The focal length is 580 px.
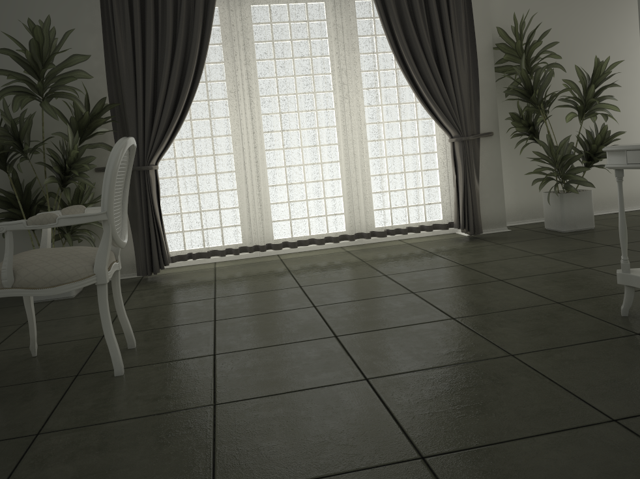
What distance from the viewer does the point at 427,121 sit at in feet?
17.2

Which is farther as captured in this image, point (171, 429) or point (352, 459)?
point (171, 429)

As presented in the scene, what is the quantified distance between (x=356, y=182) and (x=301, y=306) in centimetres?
207

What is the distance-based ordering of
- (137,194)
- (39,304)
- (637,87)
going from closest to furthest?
(39,304)
(137,194)
(637,87)

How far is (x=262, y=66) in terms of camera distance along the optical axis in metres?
4.95

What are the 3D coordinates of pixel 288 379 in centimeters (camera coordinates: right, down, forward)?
(-13, 56, 238)

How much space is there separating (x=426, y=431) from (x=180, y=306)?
2333 mm

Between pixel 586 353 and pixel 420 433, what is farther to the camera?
pixel 586 353

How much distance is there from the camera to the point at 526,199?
5949 millimetres

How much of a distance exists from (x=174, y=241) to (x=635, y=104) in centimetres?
498

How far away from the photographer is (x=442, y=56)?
198 inches

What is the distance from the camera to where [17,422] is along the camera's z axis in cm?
222

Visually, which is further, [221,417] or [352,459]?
[221,417]

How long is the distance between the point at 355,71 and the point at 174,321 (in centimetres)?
284

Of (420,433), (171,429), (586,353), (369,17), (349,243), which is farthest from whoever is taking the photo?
(349,243)

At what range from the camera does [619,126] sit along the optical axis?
604 cm

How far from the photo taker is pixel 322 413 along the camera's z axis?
6.69 ft

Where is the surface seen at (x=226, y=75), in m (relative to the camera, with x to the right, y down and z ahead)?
(-0.82, -1.44, 4.94)

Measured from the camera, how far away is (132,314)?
3724 millimetres

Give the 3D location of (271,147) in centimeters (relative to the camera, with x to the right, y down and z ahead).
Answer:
(-43, -81, 502)

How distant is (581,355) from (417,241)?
10.6 ft

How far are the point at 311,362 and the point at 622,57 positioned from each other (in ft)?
17.5

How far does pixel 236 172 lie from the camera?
5080mm
